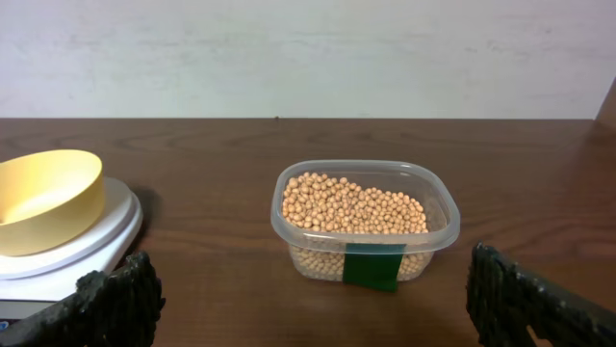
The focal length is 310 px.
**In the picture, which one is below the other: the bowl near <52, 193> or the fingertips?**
the fingertips

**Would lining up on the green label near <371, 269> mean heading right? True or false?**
true

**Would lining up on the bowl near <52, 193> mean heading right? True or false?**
false

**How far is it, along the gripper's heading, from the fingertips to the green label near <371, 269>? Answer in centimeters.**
13.6 centimeters

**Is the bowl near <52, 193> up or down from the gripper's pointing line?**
down

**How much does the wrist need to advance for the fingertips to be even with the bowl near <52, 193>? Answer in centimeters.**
21.4 centimeters

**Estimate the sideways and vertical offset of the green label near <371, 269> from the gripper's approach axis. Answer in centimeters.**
5.5 centimeters right, 11.5 centimeters down

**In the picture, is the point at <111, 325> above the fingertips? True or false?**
false

